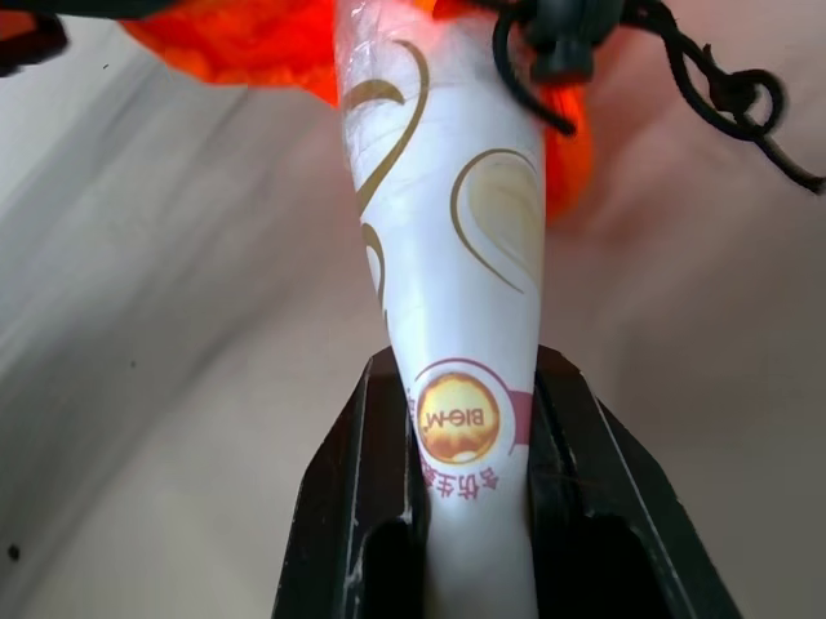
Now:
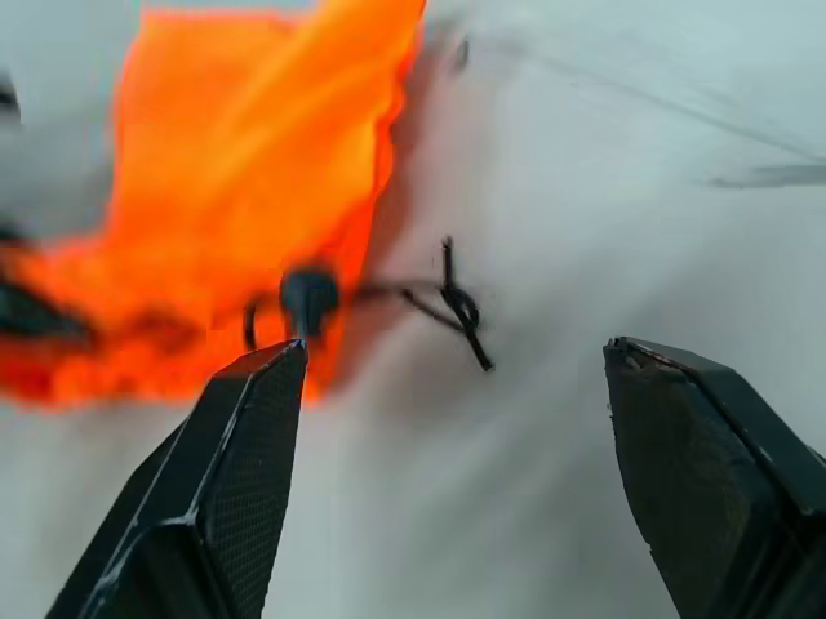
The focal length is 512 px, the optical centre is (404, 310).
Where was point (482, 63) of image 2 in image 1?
out of view
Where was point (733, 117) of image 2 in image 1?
out of view
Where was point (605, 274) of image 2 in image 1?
out of view
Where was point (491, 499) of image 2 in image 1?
out of view
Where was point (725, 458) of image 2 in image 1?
on the gripper
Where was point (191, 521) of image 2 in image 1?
on the gripper
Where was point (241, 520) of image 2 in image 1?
on the gripper
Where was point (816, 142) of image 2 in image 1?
out of view
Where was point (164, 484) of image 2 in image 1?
on the gripper
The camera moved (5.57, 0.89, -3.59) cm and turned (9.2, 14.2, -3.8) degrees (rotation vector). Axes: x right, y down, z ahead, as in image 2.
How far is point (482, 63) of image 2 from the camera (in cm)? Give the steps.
Match in image 1: out of view, so can't triangulate
Depth by eye: about 20.9 cm
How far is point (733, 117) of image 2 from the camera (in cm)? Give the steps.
Match in image 1: out of view, so can't triangulate
Depth by eye: about 16.7 cm
